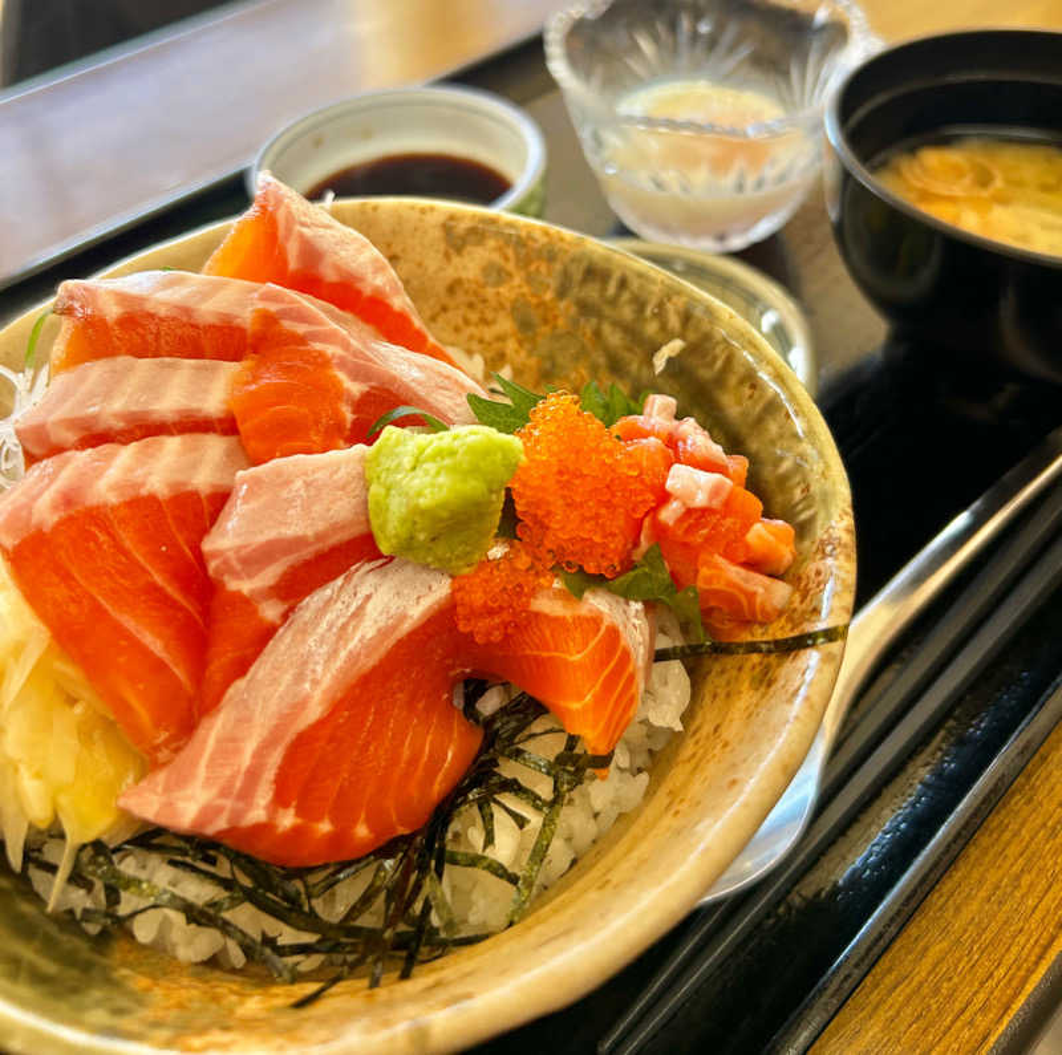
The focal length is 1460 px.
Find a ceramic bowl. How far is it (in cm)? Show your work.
Location: (414, 136)
Edge pixels: (266, 143), (544, 141)
Size in pixels = sqrt((544 - 266)^2 + (143 - 141)^2) = 278 px
Actual size ≈ 8.0 cm
Distance = focal length * actual size / size in pixels = 1460 * 8.0 / 278 = 42.0 cm
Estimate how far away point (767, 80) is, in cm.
45.8
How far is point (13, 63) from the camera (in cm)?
56.7
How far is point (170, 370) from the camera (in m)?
0.264
